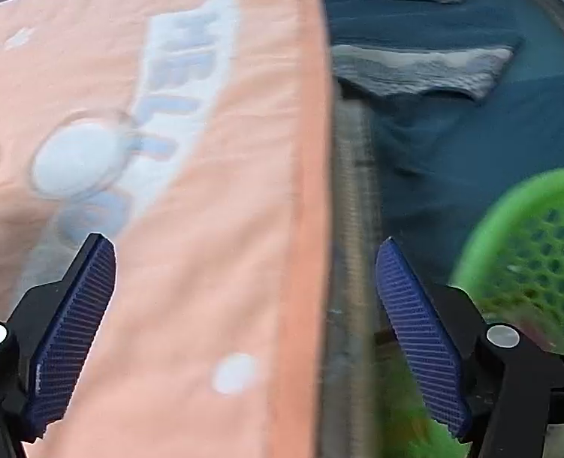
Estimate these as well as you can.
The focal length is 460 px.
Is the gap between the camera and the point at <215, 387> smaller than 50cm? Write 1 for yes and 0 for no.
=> 1
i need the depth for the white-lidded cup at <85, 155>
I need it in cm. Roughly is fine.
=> 33cm
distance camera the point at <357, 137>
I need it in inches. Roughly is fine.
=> 28in
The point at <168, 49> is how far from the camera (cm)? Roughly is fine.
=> 40cm
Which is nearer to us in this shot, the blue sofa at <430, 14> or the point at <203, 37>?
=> The point at <203, 37>
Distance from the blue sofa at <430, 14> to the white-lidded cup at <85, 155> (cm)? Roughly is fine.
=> 82cm
